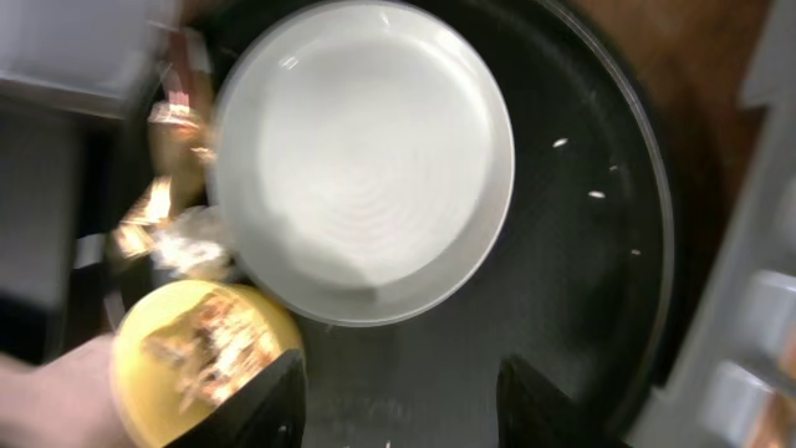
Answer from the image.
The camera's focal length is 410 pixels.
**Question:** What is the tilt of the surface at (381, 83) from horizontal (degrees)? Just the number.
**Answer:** 1

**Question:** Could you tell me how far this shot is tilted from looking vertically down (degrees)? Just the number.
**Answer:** 14

